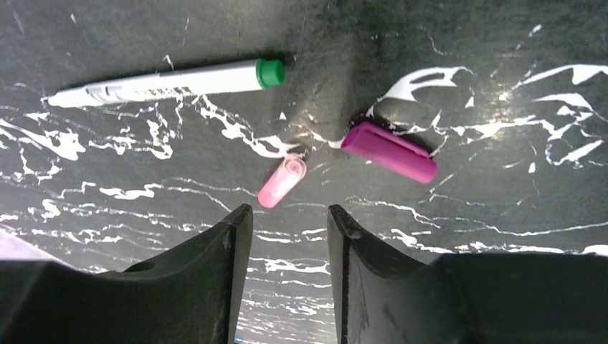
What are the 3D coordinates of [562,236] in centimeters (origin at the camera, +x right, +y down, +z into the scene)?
(13.6, 3.2, 16.2)

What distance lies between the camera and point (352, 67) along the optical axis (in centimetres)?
11.3

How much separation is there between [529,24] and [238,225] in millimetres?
112

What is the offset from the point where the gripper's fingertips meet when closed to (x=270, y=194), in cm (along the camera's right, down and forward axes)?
(-1.1, -0.7, 2.0)

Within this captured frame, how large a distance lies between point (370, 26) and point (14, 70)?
0.573 feet

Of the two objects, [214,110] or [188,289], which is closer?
[188,289]

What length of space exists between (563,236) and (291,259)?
18.4 centimetres

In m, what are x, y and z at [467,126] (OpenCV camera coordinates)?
(0.064, -0.019, 0.122)

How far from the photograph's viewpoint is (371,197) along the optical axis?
0.172 meters

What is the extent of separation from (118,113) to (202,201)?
7.9 cm

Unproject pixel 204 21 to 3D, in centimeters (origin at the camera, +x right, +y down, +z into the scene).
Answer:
(-3.6, -5.5, 11.1)

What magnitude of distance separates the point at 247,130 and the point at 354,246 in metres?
0.085

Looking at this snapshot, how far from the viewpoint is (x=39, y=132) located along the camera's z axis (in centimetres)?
19.5

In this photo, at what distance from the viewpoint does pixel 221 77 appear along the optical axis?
0.118 m

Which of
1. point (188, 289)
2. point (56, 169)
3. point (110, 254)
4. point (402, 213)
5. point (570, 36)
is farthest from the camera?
point (110, 254)

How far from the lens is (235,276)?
0.110 m

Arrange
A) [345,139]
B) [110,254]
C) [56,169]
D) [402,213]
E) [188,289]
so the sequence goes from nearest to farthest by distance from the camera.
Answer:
[188,289] < [345,139] < [402,213] < [56,169] < [110,254]

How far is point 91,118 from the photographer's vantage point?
0.171 m

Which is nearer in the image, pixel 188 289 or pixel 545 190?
pixel 188 289

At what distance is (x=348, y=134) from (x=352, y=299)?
0.077 metres

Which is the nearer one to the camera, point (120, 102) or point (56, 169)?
point (120, 102)

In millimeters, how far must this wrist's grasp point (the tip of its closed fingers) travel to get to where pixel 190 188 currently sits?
91

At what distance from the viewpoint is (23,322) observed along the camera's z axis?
3.1 centimetres

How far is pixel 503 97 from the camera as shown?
109mm

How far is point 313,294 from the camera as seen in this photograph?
32.7 cm

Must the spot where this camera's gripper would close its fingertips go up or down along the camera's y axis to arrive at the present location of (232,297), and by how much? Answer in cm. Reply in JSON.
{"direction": "down", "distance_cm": 2.3}

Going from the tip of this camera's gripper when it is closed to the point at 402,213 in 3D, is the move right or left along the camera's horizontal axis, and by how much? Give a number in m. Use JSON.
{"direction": "right", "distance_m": 0.064}
